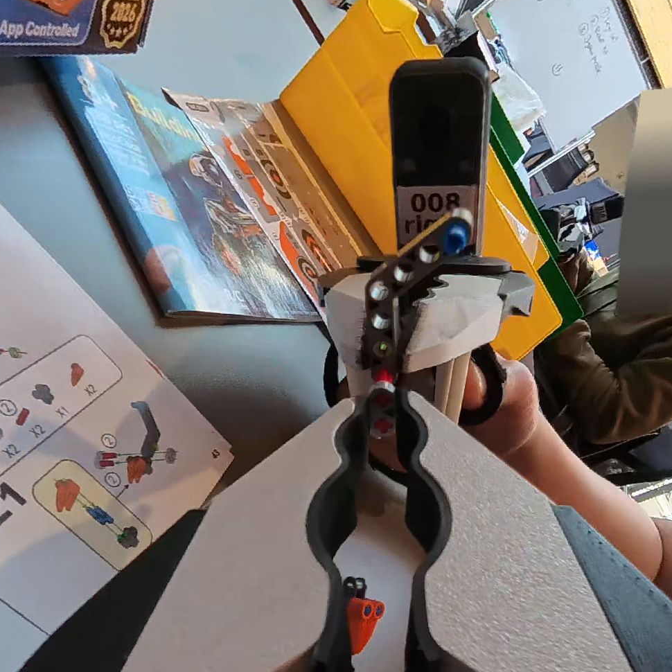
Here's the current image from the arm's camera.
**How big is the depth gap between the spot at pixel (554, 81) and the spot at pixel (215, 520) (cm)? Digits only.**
343.0

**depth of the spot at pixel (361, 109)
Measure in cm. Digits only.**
46.6

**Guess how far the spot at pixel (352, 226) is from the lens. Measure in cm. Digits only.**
47.6

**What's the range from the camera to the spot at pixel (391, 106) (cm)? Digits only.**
27.8

